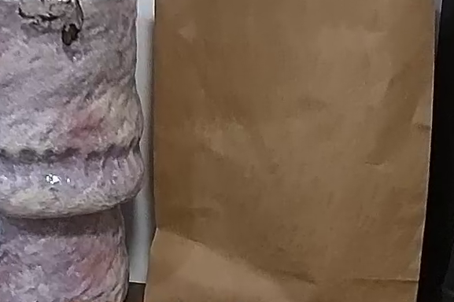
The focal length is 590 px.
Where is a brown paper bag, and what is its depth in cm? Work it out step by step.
Position in the image: (289, 84)
Opposite edges: (153, 84), (430, 93)
Span in pixels = sqrt((430 - 153)**2 + (93 - 84)**2) = 277 px
True span ~ 20.5 cm
Distance = focal length * true span / span in pixels = 590 * 20.5 / 277 = 43.7 cm
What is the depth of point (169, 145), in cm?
44.0
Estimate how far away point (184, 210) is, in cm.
45.0
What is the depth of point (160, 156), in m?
0.446
